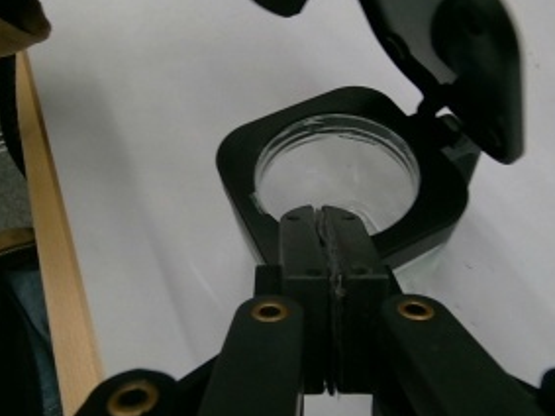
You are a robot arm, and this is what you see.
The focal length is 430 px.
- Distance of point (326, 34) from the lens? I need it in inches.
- About 12.9 in from the camera.
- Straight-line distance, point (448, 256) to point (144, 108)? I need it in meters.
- Just about 0.218 m.
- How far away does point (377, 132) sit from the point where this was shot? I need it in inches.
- It's 6.4 in away.
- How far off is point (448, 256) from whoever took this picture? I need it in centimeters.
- Close to 21.6 cm.
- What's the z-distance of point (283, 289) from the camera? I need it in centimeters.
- Point (283, 289) sits about 8.0 cm away.
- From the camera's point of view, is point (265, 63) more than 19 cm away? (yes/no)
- yes
